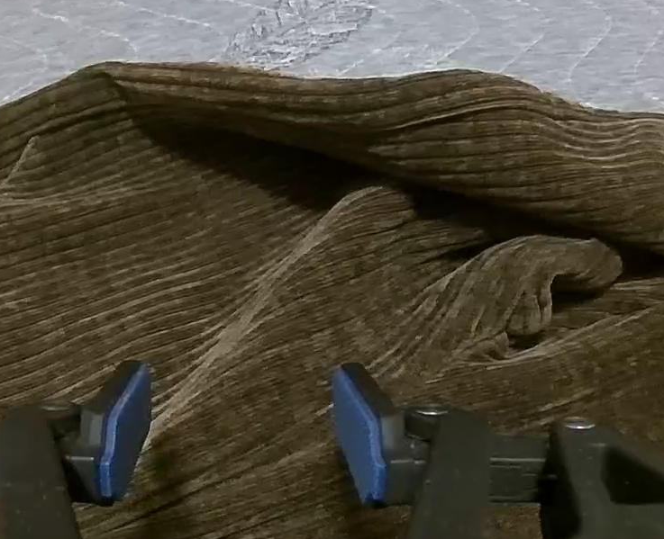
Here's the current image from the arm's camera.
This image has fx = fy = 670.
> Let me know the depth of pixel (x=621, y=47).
I'd say 36.8 cm.
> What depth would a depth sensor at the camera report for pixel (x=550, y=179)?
It's about 20.5 cm away.
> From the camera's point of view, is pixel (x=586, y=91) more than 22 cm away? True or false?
true
